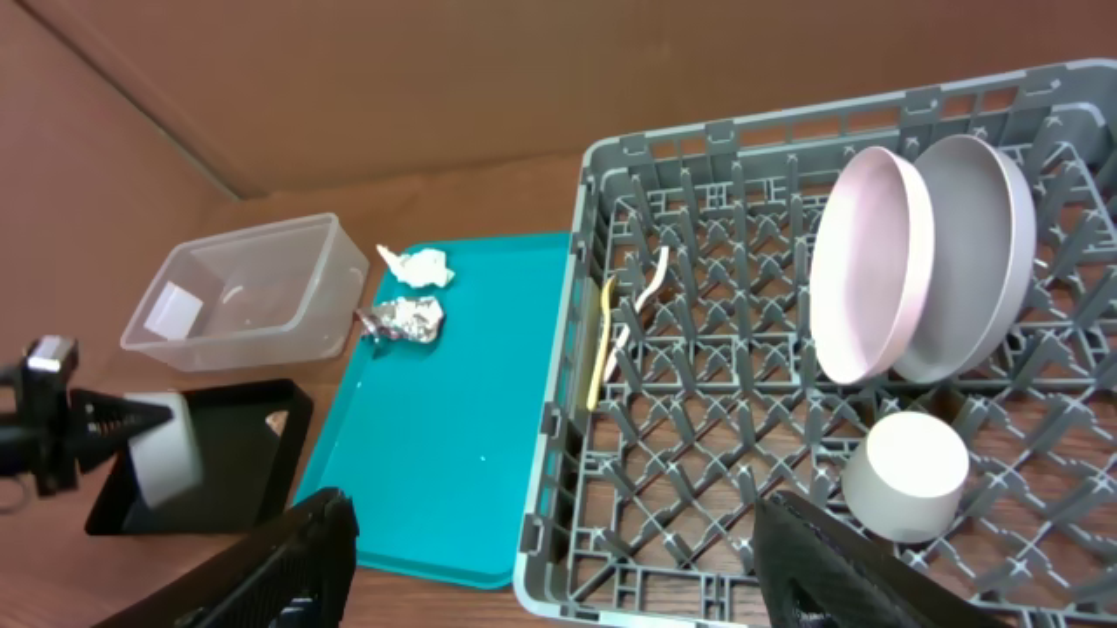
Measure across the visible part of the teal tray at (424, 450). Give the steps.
Real span ≈ 41.4 cm
Edges: (398, 571), (456, 242)
Span in pixels = √((456 − 398)² + (571 − 242)²) = 334 px
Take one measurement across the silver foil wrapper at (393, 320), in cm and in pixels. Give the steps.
Real span ≈ 10.1 cm
Edges: (360, 320), (442, 320)
Span in pixels = 442 − 360 = 82 px
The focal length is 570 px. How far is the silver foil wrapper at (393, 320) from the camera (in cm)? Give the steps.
Distance = focal length × real span ÷ span in pixels = 570 × 10.1 ÷ 82 = 70.2 cm
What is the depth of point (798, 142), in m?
0.603
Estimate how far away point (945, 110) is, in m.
0.545
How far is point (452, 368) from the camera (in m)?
0.674
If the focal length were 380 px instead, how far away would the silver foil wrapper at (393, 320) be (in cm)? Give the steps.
Distance = focal length × real span ÷ span in pixels = 380 × 10.1 ÷ 82 = 46.8 cm
